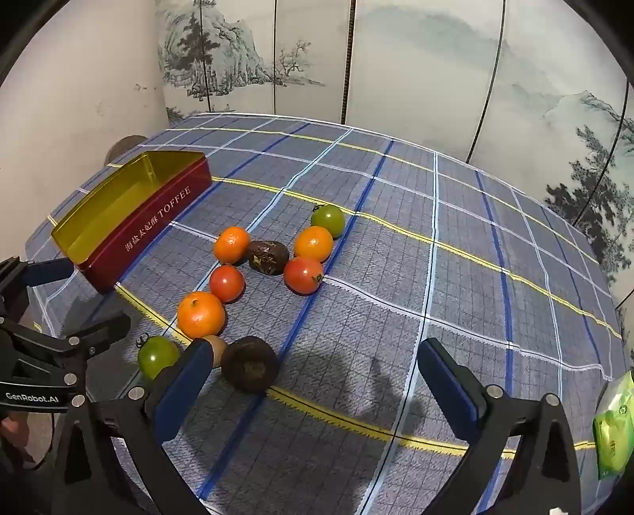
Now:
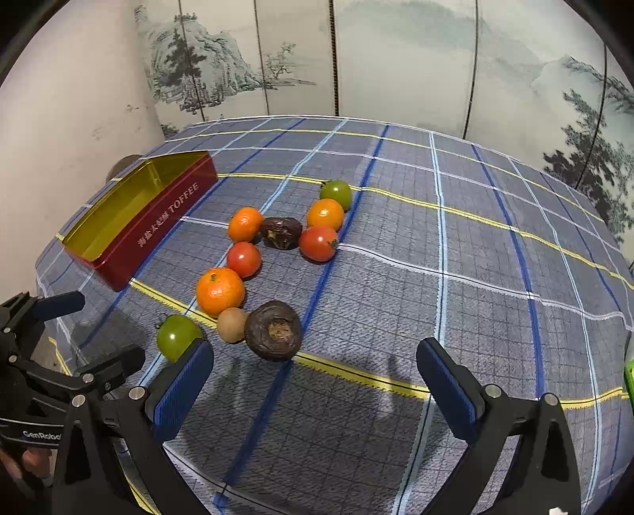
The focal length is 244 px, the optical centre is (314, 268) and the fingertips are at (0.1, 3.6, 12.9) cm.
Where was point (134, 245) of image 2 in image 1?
[121, 249]
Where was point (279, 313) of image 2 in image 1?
[255, 351]
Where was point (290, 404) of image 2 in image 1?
[260, 433]
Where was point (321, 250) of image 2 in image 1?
[304, 284]
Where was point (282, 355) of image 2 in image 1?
[255, 389]
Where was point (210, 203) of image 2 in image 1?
[200, 210]
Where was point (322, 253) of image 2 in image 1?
[306, 286]
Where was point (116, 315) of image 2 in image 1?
[99, 319]
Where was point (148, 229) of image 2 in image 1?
[136, 234]
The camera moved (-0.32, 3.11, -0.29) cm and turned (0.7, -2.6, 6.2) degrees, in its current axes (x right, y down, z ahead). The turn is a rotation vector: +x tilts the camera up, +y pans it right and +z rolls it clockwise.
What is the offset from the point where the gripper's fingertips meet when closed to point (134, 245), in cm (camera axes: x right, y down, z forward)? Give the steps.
Match in image 1: (121, 249)
Lens distortion: too large to triangulate
Depth ≈ 21.9 cm
Right of the camera ≈ -20.4 cm
Down from the camera ≈ -2.7 cm
From the fingertips = (right, down, depth) - fingertips = (-20.4, -2.7, 21.9) - (0.1, 3.6, 12.9) = (-20.5, -6.3, 9.0) cm
Between the fingers? no
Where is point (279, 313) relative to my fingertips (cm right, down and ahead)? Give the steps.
Match in image 1: (255, 351)
Lens distortion: too large to triangulate
Depth ≈ 15.6 cm
Right of the camera = (x - centre x) · depth / focal length = (279 - 314) · 15.6 / 244 = -2.2 cm
Down from the camera = (y - centre y) · depth / focal length = (313 - 268) · 15.6 / 244 = 2.9 cm
From the fingertips = (right, down, depth) - fingertips = (-2.2, 2.9, 15.6) - (0.1, 3.6, 12.9) = (-2.3, -0.7, 2.7) cm
Between the fingers? no
